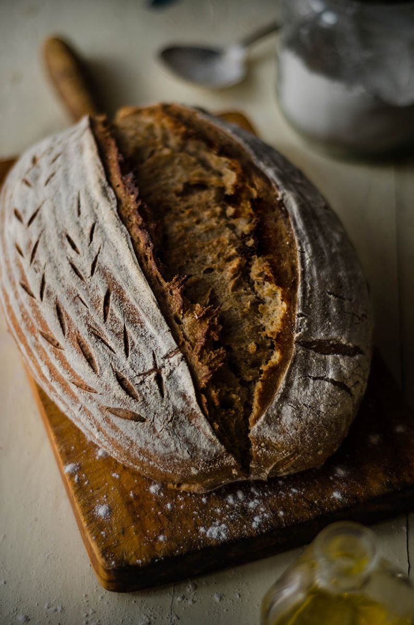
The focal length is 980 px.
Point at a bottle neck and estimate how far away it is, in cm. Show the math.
Pixel: (345, 557)
Opposite edges: (333, 591), (355, 523)
Size in the image = √((355 − 333)² + (591 − 523)²) = 71 px
Physical size ≈ 3.2 cm
Distance from the camera = focal length × physical size ÷ size in the image = 980 × 3.2 ÷ 71 = 44.2 cm
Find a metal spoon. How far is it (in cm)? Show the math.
Pixel: (213, 60)
Opposite edges: (168, 68), (279, 27)
Size in the image = √((279 − 168)² + (68 − 27)²) = 118 px
Physical size ≈ 9.3 cm
Distance from the camera = focal length × physical size ÷ size in the image = 980 × 9.3 ÷ 118 = 77.2 cm
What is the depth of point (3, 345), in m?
0.61
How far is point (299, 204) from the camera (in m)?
0.56
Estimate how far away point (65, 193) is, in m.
0.56
